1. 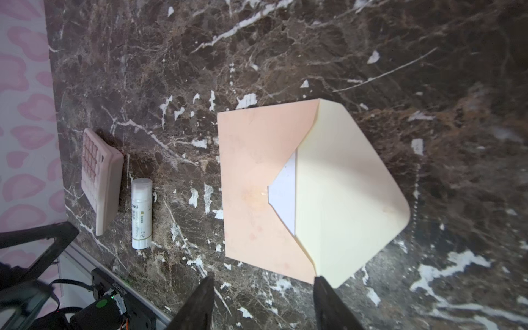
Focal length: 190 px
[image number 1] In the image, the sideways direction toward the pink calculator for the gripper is left.
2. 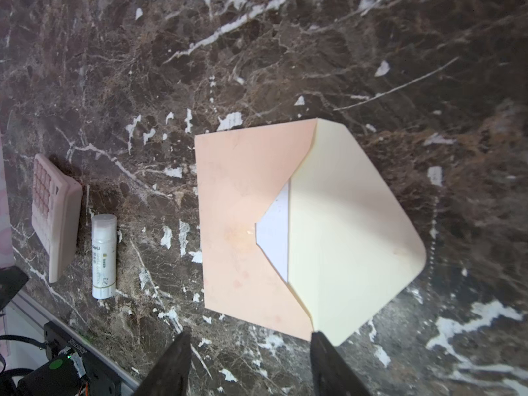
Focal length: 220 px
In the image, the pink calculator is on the left.
